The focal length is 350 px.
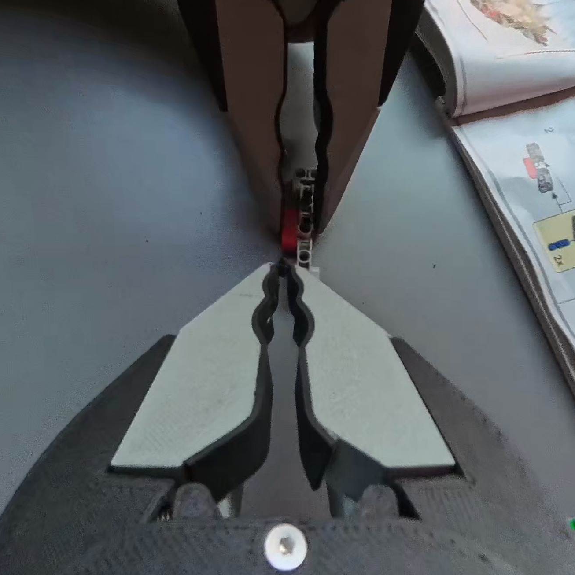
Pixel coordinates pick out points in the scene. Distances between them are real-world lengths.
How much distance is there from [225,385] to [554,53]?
10.87 inches

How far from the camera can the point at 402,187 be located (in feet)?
0.686

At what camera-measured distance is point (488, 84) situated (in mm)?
209

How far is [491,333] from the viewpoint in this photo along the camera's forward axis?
188 mm

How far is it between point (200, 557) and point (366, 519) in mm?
25

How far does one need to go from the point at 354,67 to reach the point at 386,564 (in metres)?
0.163

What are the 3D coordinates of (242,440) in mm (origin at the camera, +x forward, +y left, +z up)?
(68, 9, -30)

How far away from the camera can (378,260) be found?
7.70 inches

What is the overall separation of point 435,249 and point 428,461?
0.156 meters

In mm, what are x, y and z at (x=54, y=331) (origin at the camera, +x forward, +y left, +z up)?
(173, 115, -22)

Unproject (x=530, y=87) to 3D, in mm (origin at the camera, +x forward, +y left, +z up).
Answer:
(216, -143, 117)

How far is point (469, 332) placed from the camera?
18.7 cm

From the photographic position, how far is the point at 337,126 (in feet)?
0.519

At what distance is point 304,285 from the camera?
0.393 feet

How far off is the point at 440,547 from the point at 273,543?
0.024 meters

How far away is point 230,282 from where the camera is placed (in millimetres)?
187

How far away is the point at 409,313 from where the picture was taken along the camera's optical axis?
18.8cm
